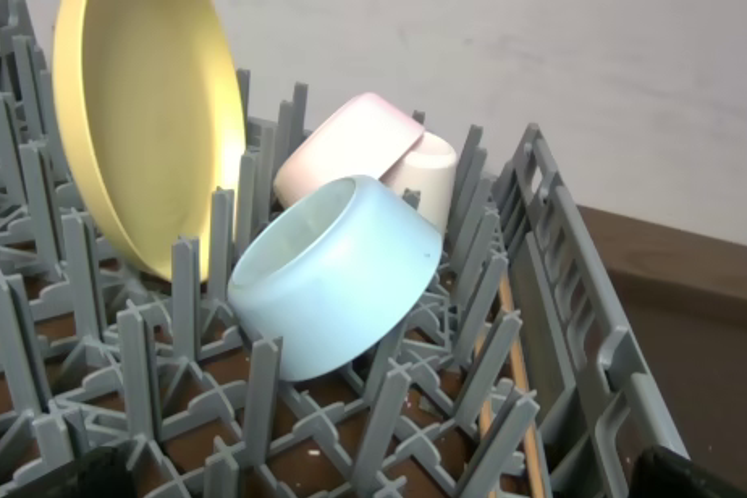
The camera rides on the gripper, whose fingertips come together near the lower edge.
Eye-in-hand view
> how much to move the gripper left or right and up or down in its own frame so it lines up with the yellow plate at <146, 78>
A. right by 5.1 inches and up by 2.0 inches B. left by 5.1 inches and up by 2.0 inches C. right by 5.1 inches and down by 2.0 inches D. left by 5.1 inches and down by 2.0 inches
B
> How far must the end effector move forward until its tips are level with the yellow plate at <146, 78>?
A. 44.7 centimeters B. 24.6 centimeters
B
